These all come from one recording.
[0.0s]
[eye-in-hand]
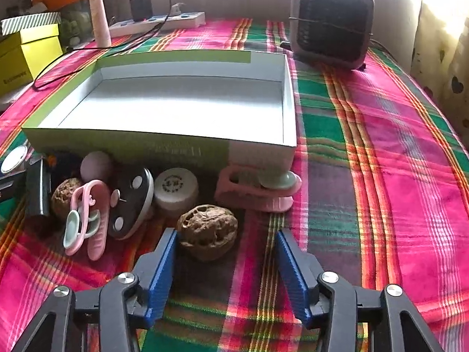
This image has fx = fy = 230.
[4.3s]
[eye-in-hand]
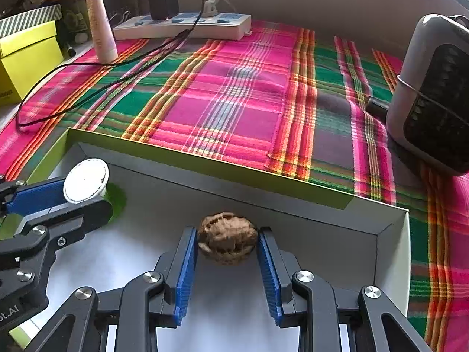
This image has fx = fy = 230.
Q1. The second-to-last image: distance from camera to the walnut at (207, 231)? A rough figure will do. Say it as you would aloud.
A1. one hundred six millimetres

